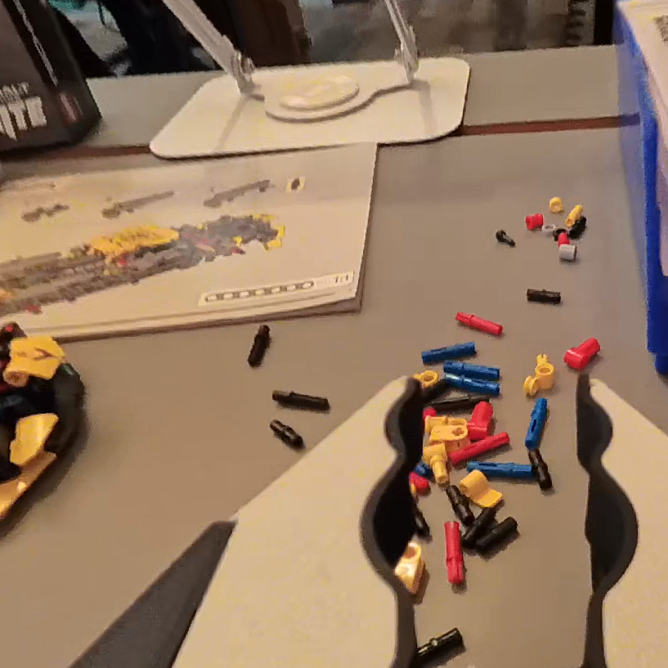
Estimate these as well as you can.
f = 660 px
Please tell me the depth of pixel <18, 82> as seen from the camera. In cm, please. Around 57.0cm.
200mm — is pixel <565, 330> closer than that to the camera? No.
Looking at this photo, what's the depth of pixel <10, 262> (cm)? 44.4cm or so.
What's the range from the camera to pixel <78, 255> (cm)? 43.6cm from the camera.
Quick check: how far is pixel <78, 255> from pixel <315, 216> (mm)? I get 133mm.
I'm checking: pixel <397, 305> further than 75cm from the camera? No.
